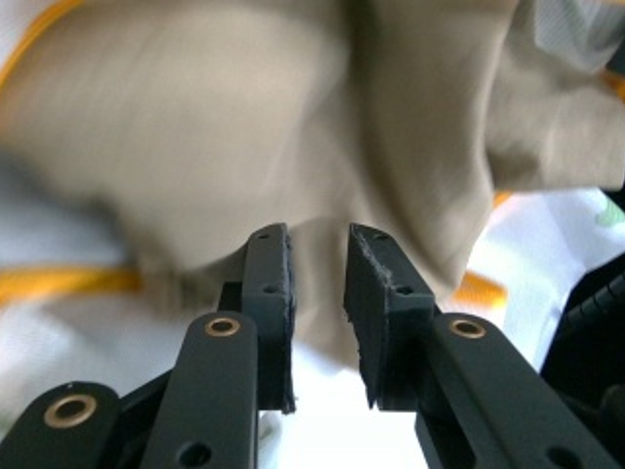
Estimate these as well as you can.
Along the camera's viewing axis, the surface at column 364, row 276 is 4 inches out.
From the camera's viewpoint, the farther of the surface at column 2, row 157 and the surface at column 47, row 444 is the surface at column 2, row 157.
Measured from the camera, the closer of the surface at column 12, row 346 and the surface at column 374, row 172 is the surface at column 12, row 346.
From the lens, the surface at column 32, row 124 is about 3 inches away.
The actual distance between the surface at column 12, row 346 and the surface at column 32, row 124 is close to 2 inches.
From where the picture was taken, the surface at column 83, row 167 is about 3 inches away.
